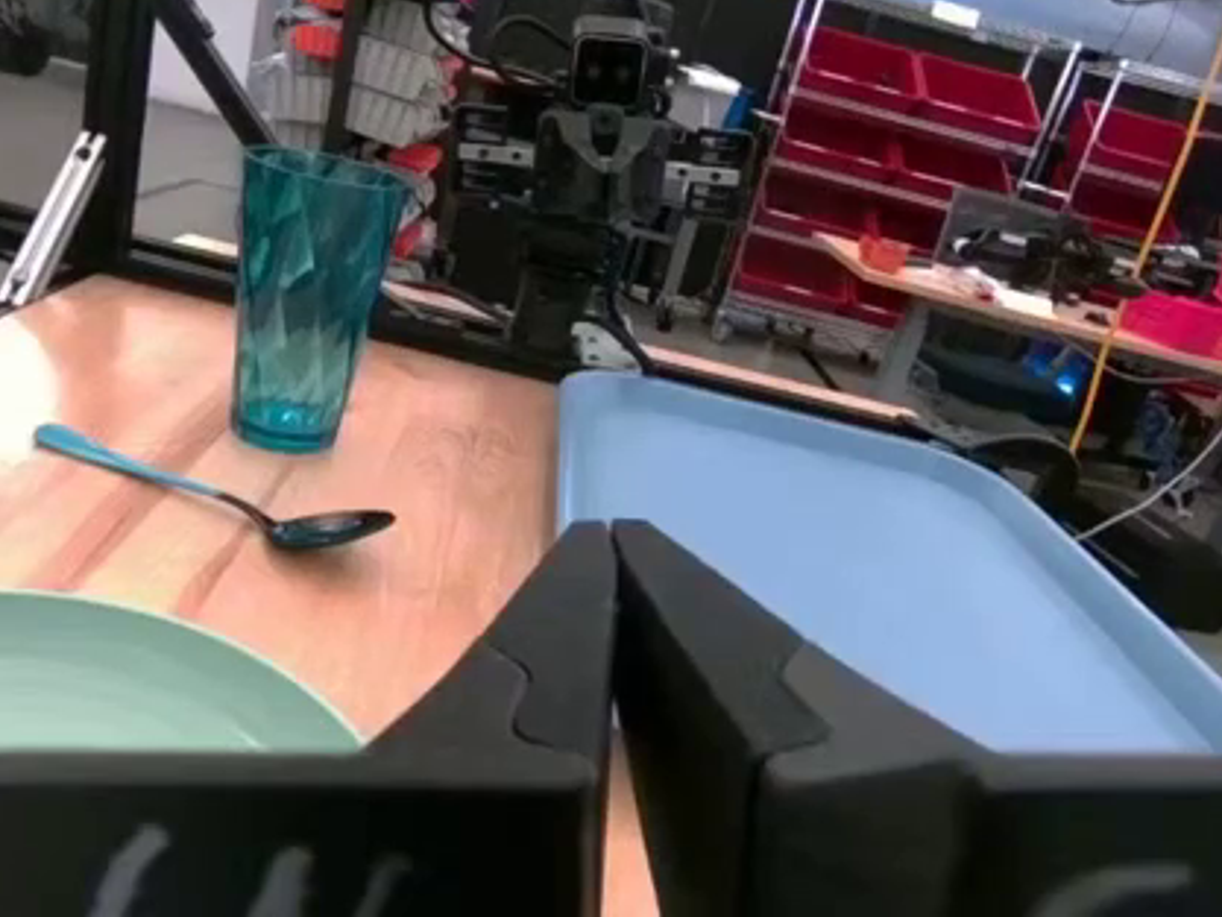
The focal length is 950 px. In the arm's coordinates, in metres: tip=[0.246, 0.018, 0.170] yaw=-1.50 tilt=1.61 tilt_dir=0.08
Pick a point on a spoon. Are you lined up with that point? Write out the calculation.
Spoon: pixel (326, 531)
Going straight down, the gripper lands: below the image
Error right in the image ≈ -0.059 m
Error up in the image ≈ 0.286 m
Image right, in the arm's axes = (cos(yaw), sin(yaw)) = (cos(-1.50), sin(-1.50)) = (0.071, -0.997)
Image up, in the arm's axes = (-sin(yaw), cos(yaw)) = (0.997, 0.071)
Move = error right · image right + error up · image up = -0.059 · (0.071, -0.997) + 0.286 · (0.997, 0.071) = (0.281, 0.079) m
Goal = tip + move = (0.246, 0.018) + (0.281, 0.079) = (0.527, 0.097) m
Distance to move = √(0.281² + 0.079²) = 0.292 m
Lined up (within 0.02 m)? 0.292 ≥ 0.02, so no
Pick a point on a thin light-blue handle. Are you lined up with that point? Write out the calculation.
Thin light-blue handle: pixel (60, 437)
Going straight down, the gripper lands: below the image
Error right in the image ≈ -0.205 m
Error up in the image ≈ 0.346 m
Image right, in the arm's axes = (cos(yaw), sin(yaw)) = (cos(-1.50), sin(-1.50)) = (0.071, -0.997)
Image up, in the arm's axes = (-sin(yaw), cos(yaw)) = (0.997, 0.071)
Move = error right · image right + error up · image up = -0.205 · (0.071, -0.997) + 0.346 · (0.997, 0.071) = (0.330, 0.229) m
Goal = tip + move = (0.246, 0.018) + (0.330, 0.229) = (0.576, 0.247) m
Distance to move = √(0.330² + 0.229²) = 0.402 m
Lined up (within 0.02 m)? 0.402 ≥ 0.02, so no
